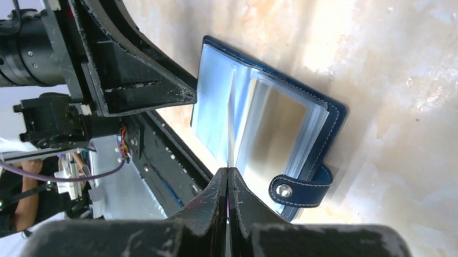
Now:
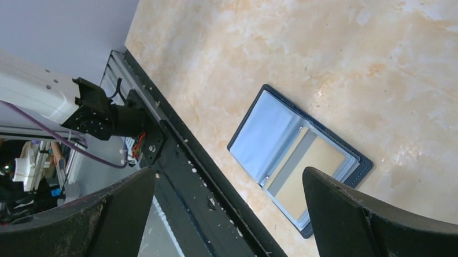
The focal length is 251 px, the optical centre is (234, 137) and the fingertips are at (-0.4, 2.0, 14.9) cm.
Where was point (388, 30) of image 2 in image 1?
out of view
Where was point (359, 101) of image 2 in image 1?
[311, 19]
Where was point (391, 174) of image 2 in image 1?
[374, 118]
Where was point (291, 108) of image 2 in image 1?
[235, 59]
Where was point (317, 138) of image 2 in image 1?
[269, 90]
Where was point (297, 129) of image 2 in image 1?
[247, 84]
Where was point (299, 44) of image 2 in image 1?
out of view
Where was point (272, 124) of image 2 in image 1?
[221, 85]
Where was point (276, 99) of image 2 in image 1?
[218, 51]
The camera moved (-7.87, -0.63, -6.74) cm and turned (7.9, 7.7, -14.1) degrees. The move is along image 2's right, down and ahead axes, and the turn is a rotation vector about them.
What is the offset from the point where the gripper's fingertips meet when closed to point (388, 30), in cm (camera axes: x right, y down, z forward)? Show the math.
Match in image 1: out of view, so can't triangulate
Estimated depth ≈ 22.6 cm
Right of the camera ≈ 14.0 cm
Down from the camera ≈ -9.8 cm
From the fingertips = (right, down, depth) - fingertips = (14.0, -9.8, 22.6) - (-0.4, 2.0, 14.9) = (14.4, -11.8, 7.7) cm
Would the fingertips close on that exact spot? no
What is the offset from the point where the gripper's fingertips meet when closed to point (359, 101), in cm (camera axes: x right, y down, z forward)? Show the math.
Match in image 1: (311, 19)
Lens distortion: small
Corrected for the turn = (311, 19) rotated by (-7.9, -7.7, 14.1) degrees = (293, 78)
Parallax in x = 293 - 359 = -66 px
Pixels from centre = 293 - 234 = 59 px
Depth = (focal length × move right - pixels from centre × move ahead) / parallax = (251 × (-7.87) - 59 × (-6.74)) / (-66) = (-1975.37 - (-397.66)) / (-66) = -1577.71 / (-66) = 23.9 cm
Right of the camera = (x - centre x) × depth / focal length = (359 - 234) × 23.9 / 251 = 11.9 cm
Down from the camera = (y - centre y) × depth / focal length = (101 - 137) × 23.9 / 251 = -3.4 cm
From the fingertips = (right, down, depth) - fingertips = (11.9, -3.4, 23.9) - (-0.4, 2.0, 14.9) = (12.3, -5.4, 9.0) cm
Would the fingertips close on that exact spot? no
